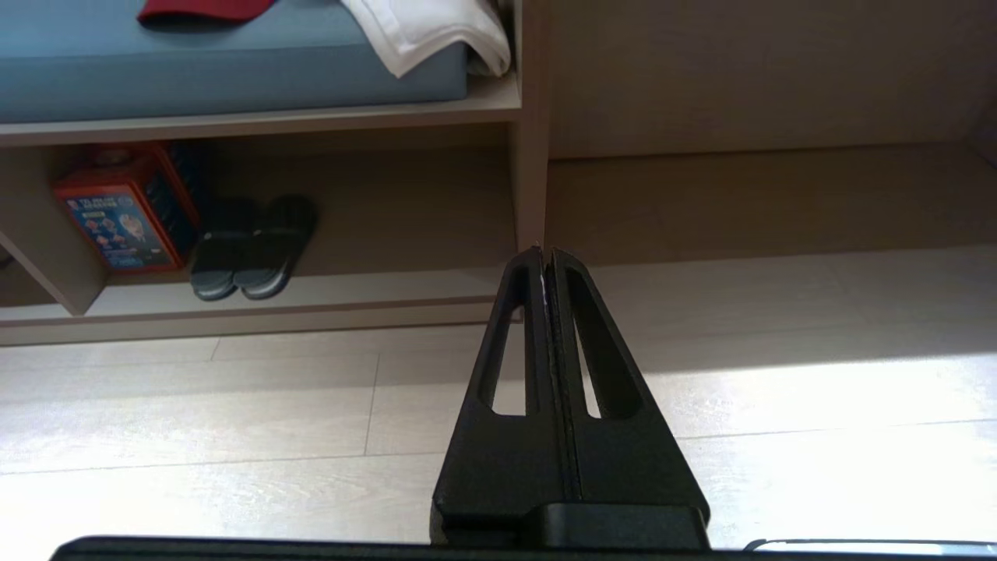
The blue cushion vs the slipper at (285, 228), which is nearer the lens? blue cushion
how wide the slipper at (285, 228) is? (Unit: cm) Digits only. 10.0
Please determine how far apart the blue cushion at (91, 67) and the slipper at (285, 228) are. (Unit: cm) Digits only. 41.6
